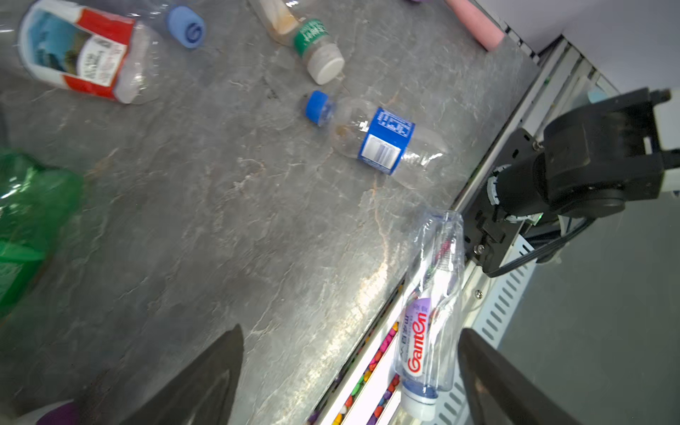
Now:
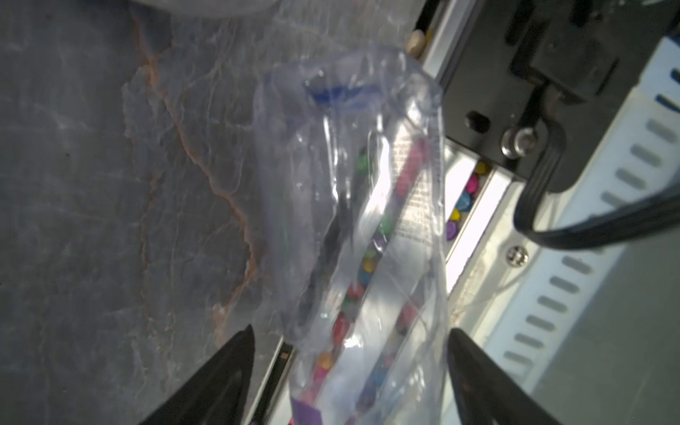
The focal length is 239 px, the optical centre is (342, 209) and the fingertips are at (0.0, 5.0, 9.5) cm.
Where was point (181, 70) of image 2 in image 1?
[382, 194]
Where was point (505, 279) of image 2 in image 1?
[474, 305]
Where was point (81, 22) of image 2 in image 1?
[360, 172]
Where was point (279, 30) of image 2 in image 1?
[413, 194]
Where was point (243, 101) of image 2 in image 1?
[397, 208]
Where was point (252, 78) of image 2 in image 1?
[402, 203]
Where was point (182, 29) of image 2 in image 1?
[387, 184]
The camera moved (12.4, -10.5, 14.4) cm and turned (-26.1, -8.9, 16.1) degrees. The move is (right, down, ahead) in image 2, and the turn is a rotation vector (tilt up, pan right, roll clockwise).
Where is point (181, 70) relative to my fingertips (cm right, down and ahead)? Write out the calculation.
Match in image 1: (382, 194)
Lens distortion: small
Without the rotation = (382, 194) rotated by (26.1, 8.9, -16.1) degrees = (407, 51)
Parallax in x = 407 - 181 = 226 px
Pixels from centre = 407 - 342 = 65 px
Depth = (focal length × move right - pixels from centre × move ahead) / parallax = (239 × 12.4 - 65 × 14.4) / 226 = (2963.6 - 936) / 226 = 2027.6 / 226 = 9.0 cm
Right of the camera ≈ -6.1 cm
Down from the camera ≈ -4.9 cm
From the fingertips = (right, down, depth) - fingertips = (-6.1, -4.9, 9.0) - (0.0, 5.0, 9.5) = (-6.1, -9.9, -0.5) cm
If I closed now, would that point be between the fingertips? no
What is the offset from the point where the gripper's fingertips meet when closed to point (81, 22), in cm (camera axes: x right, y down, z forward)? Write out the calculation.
Match in image 1: (360, 172)
Lens distortion: small
Without the rotation = (360, 172) rotated by (26.1, 8.9, -16.1) degrees = (375, 30)
Parallax in x = 375 - 81 = 294 px
Pixels from centre = 375 - 342 = 33 px
Depth = (focal length × move right - pixels from centre × move ahead) / parallax = (239 × 12.4 - 33 × 14.4) / 294 = (2963.6 - 475.2) / 294 = 2488.4 / 294 = 8.5 cm
Right of the camera ≈ -9.3 cm
Down from the camera ≈ -6.2 cm
From the fingertips = (right, down, depth) - fingertips = (-9.3, -6.2, 8.5) - (0.0, 5.0, 9.5) = (-9.3, -11.2, -1.0) cm
If I closed now, would that point be between the fingertips? no
